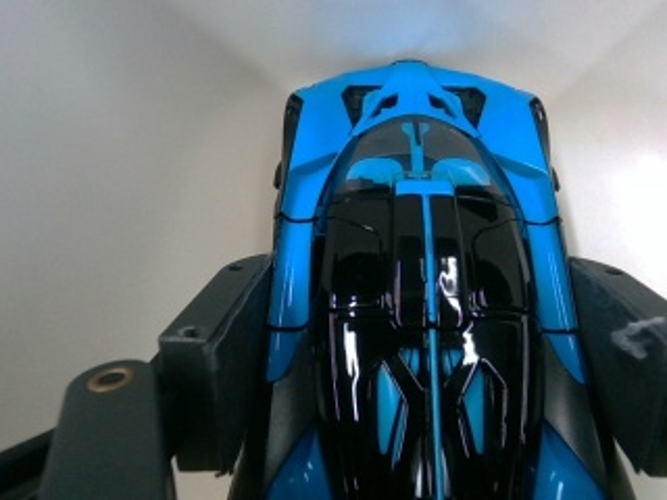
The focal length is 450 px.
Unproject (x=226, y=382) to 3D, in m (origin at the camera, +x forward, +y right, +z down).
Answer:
(0.071, -0.016, 0.020)

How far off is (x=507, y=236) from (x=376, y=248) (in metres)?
0.025

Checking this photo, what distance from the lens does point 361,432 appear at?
2.91 inches

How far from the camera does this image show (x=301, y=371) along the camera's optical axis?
8.2 centimetres

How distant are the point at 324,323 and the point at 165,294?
13.1cm

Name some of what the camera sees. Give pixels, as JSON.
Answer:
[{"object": "white bin", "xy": [57, 157]}]

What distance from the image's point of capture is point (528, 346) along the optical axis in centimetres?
7.7

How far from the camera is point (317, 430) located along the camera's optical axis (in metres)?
0.076

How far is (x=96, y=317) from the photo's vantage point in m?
0.195

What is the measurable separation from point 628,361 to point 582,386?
0.036 feet

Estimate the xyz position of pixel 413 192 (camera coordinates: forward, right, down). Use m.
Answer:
(0.086, 0.016, -0.011)

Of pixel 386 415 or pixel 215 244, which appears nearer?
pixel 386 415

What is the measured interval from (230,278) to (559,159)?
0.143 meters

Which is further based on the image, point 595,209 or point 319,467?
point 595,209

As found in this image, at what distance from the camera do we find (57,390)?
19.1cm

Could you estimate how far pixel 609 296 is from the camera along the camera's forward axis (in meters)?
0.073

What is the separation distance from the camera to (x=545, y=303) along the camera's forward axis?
0.083m

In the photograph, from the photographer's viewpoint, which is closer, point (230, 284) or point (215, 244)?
point (230, 284)
